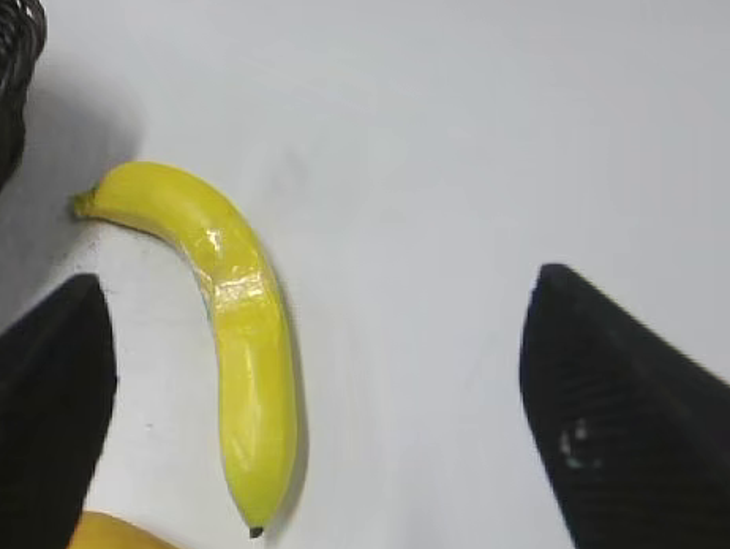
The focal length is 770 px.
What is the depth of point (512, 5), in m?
0.44
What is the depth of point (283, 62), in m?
0.42
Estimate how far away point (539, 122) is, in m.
0.41
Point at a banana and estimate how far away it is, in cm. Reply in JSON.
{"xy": [236, 329], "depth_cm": 31.5}
